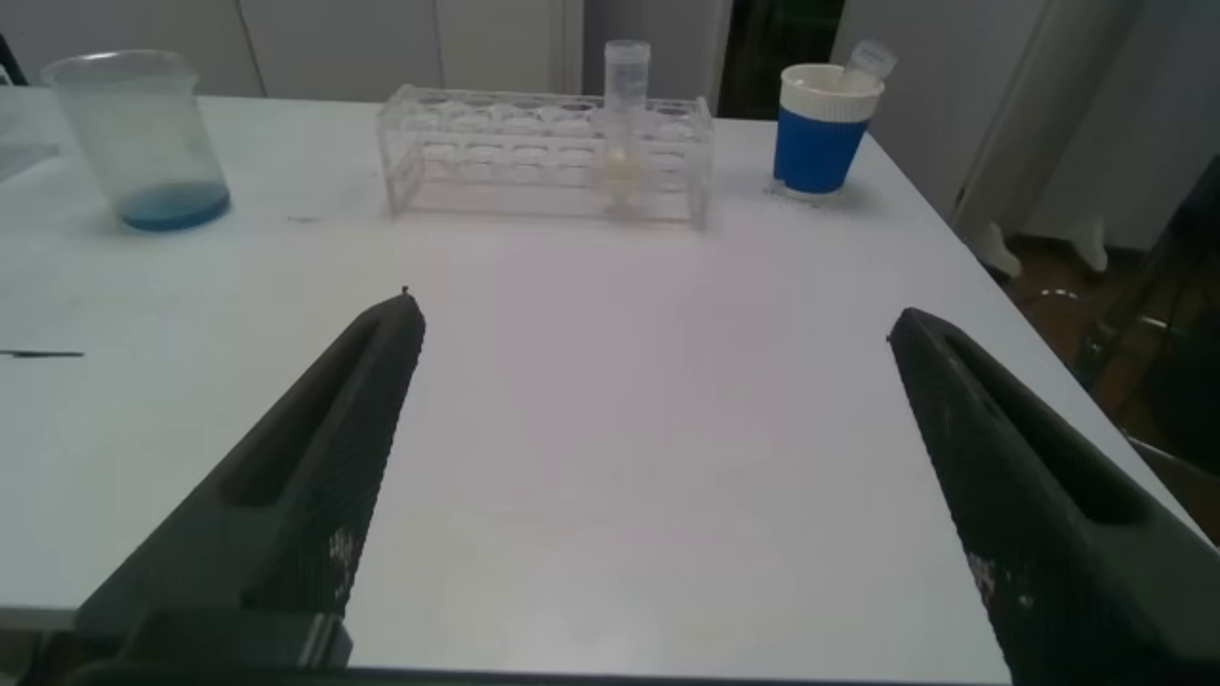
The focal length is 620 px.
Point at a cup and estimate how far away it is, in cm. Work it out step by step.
Pixel: (828, 103)
Opposite edges: (822, 196), (834, 65)
Apparent size = sqrt((834 - 822)^2 + (196 - 65)^2) = 132 px
Actual size: about 10.4 cm
Depth = focal length * actual size / apparent size = 620 * 10.4 / 132 = 48.8 cm
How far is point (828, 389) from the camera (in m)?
0.331
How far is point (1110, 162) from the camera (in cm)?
165.5
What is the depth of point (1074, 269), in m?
1.739
